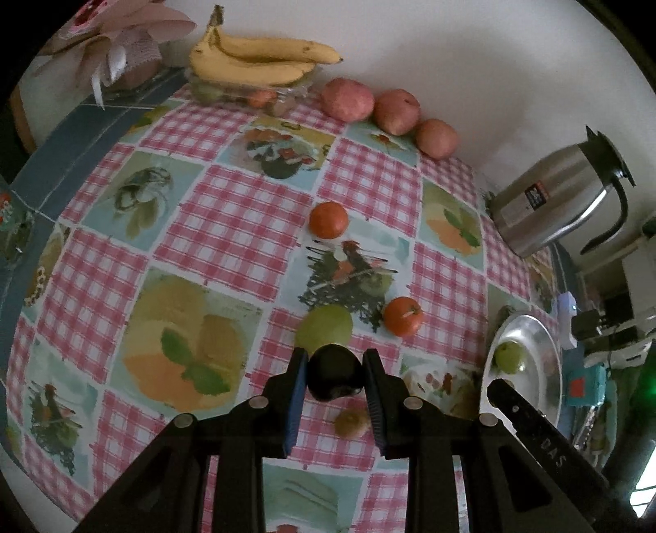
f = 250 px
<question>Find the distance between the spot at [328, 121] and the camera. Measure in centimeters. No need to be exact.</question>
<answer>About 31 centimetres</answer>
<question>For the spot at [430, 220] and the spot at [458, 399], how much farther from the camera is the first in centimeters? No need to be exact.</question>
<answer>About 6 centimetres</answer>
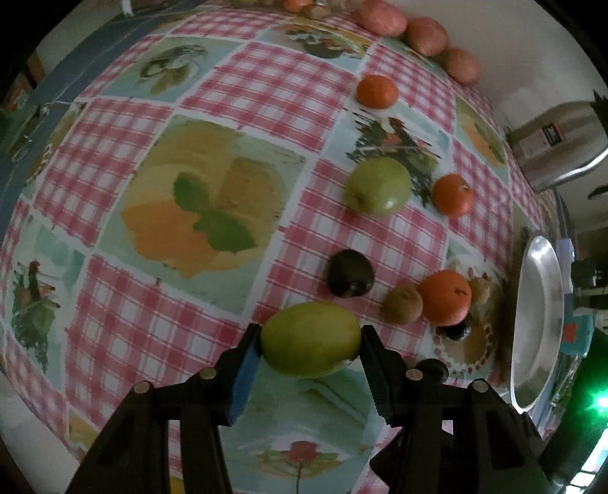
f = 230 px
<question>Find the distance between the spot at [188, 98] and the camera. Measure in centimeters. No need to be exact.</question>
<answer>About 13 centimetres</answer>
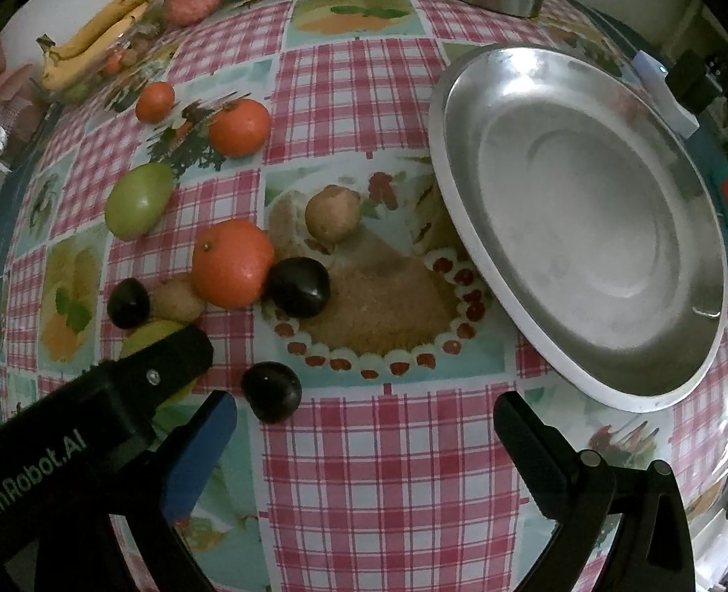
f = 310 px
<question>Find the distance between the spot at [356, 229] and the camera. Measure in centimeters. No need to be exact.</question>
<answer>About 14 centimetres</answer>
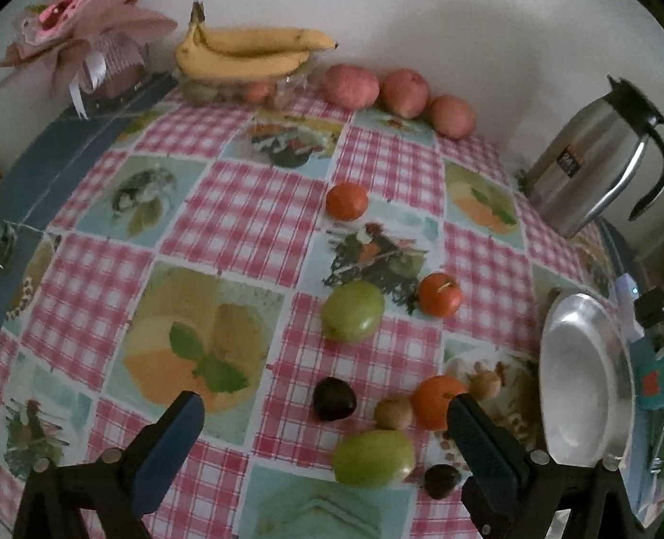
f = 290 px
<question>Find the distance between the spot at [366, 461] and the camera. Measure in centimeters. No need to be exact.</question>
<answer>About 14 centimetres</answer>
